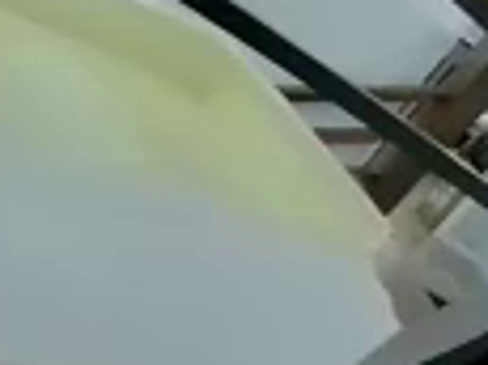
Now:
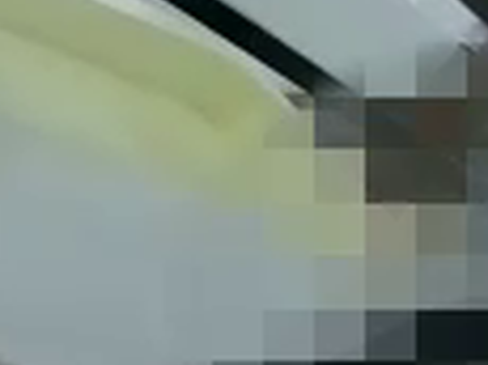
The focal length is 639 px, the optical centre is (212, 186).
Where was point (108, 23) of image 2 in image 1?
[99, 5]
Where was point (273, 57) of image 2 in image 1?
[272, 49]
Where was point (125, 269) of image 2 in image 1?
[104, 215]
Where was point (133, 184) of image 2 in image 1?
[117, 147]
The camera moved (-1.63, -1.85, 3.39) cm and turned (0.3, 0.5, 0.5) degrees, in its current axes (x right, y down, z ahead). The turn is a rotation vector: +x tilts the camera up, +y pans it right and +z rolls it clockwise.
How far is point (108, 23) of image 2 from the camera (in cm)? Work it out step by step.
Same point in image 1: (99, 5)
Lens distortion: too large to triangulate
Depth by eye ≈ 38.0 cm
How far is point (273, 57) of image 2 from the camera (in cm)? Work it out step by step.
Same point in image 1: (272, 49)
Lens distortion: small
Without the rotation = (272, 49) rotated by (-0.3, -0.5, -0.5) degrees = (265, 52)
Shift in x = 265 − 273 = -8 px, too small to triangulate
Depth by eye ≈ 64.9 cm
